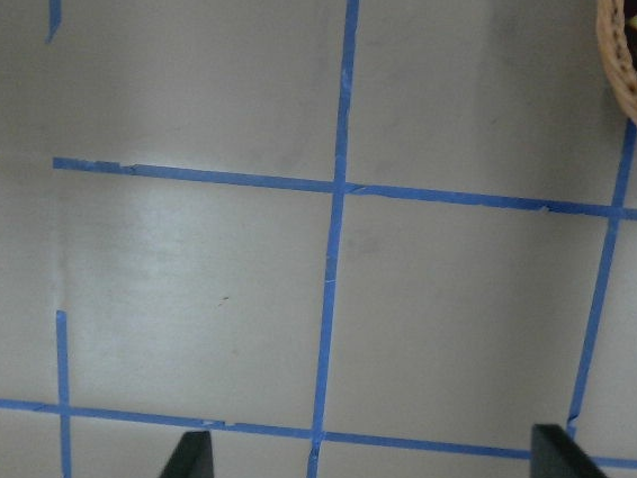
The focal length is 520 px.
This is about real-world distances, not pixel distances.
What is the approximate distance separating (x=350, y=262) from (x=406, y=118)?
13.1cm

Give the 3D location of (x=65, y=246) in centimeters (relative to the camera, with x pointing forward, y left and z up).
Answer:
(47.3, 22.6, -0.7)

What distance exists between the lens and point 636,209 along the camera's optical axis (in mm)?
437

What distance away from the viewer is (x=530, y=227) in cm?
44.6

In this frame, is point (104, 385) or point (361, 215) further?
point (104, 385)

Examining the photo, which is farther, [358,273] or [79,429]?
[79,429]

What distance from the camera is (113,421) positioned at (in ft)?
1.661

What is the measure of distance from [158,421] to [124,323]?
0.337 feet

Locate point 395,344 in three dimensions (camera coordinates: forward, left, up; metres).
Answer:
(0.474, -0.070, -0.096)

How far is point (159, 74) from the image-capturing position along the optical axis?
0.438 metres

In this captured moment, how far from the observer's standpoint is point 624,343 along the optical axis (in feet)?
1.512

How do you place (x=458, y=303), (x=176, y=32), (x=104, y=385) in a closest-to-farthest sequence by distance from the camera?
(x=176, y=32) < (x=458, y=303) < (x=104, y=385)

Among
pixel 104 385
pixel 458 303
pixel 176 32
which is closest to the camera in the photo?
pixel 176 32

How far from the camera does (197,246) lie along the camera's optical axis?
466mm

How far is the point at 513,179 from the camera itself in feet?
1.438

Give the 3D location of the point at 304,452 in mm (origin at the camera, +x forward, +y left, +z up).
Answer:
(501, 14, -206)

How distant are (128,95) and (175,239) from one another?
0.414 ft

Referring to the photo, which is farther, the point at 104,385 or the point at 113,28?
the point at 104,385

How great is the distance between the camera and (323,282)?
466mm

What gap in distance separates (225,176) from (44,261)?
0.185m

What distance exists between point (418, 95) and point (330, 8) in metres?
0.098

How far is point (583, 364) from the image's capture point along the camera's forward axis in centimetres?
46.7

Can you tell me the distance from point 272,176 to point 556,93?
0.794ft
